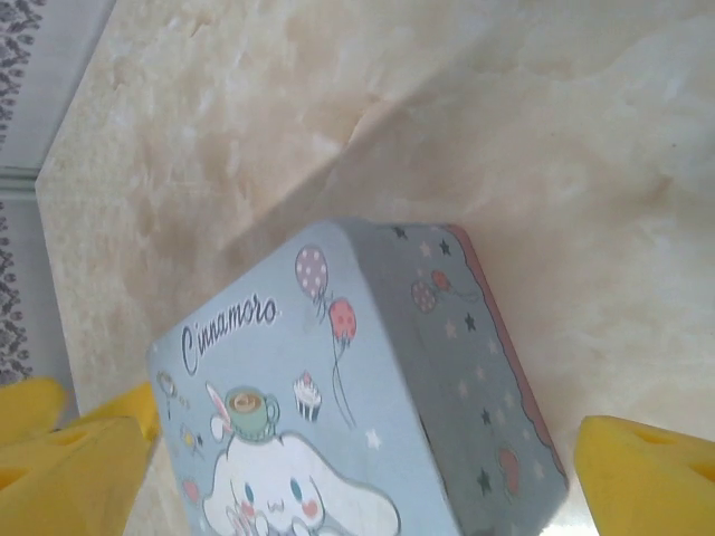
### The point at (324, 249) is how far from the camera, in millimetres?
138 mm

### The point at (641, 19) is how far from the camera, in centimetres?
13.9 cm

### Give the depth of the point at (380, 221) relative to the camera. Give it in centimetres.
21.9 cm

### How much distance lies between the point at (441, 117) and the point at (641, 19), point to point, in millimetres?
76 mm

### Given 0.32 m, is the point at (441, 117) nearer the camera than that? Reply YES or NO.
YES

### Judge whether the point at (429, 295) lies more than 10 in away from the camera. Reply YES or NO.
NO

